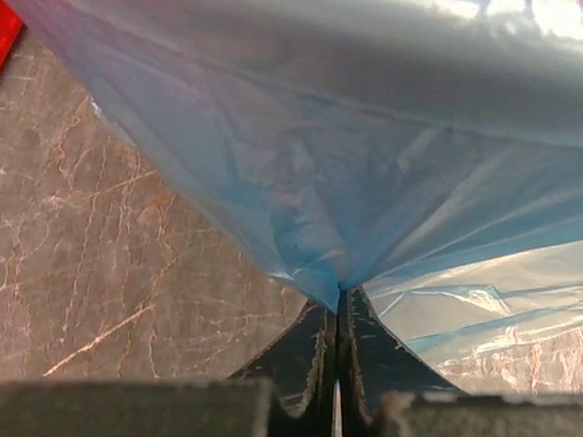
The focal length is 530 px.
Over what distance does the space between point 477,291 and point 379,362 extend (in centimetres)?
20.3

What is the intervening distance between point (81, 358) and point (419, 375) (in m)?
0.27

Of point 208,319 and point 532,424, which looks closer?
point 532,424

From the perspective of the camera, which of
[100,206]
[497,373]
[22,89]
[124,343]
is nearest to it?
[497,373]

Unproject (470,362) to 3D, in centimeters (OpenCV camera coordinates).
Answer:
(10.1, 8.1, 28.8)

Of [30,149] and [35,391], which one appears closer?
[35,391]

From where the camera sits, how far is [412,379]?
0.266 ft

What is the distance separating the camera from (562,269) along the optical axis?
267 mm

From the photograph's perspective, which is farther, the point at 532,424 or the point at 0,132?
the point at 0,132

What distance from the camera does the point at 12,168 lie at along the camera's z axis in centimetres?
34.0

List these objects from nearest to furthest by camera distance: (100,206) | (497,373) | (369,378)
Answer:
(369,378) < (497,373) < (100,206)

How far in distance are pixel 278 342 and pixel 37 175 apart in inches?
11.29

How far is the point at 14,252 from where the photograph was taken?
12.83 inches

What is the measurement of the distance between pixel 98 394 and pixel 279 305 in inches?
10.75

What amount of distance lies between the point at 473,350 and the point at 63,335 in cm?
23.1

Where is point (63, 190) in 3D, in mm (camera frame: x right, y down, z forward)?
(-137, -17, 333)

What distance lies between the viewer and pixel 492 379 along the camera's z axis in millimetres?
285

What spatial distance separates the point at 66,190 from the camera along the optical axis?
1.093 ft

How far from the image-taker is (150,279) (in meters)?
0.32

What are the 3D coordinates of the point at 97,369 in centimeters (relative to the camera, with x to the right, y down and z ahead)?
(-10.8, 8.4, 30.5)

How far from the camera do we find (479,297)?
0.27 meters

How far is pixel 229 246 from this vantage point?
317mm

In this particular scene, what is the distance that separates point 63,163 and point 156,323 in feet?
0.38
